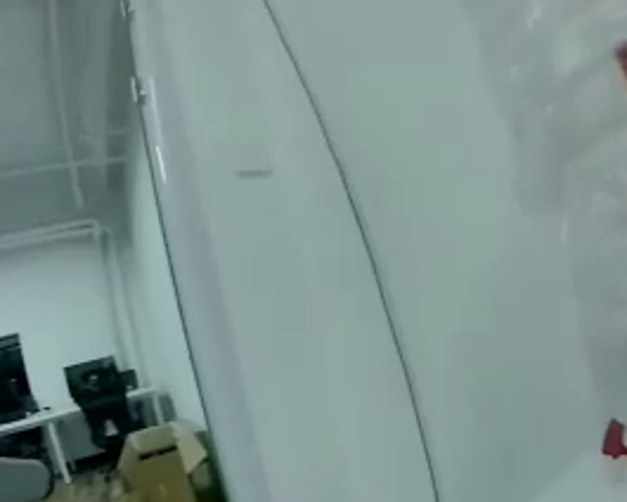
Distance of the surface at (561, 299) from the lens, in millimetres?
393 mm
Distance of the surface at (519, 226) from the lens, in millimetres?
439 mm
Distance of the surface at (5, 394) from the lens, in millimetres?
2791 mm
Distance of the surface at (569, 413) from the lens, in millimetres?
371 mm
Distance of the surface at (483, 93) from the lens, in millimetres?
468 mm
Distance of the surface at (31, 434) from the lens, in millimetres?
2706 mm
